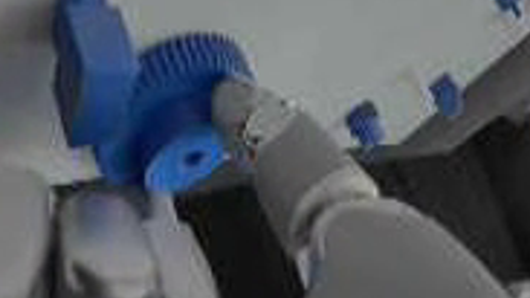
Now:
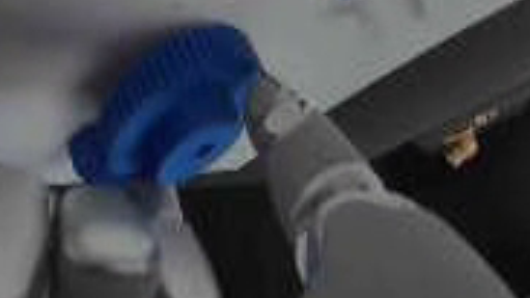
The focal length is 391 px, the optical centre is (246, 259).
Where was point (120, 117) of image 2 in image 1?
moved
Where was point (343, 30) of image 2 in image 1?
[490, 30]
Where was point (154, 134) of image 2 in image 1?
moved
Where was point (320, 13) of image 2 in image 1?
[483, 22]
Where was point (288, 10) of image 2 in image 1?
[470, 24]
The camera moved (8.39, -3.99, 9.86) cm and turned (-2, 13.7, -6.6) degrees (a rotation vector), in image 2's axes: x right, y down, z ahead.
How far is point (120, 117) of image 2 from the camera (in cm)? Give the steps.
Same point in image 1: it moved, so can't triangulate
Depth by eye ~ 11.4 cm
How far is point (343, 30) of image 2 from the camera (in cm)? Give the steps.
Same point in image 1: (490, 30)
Lens distortion: too large to triangulate
Depth by eye ~ 15.1 cm
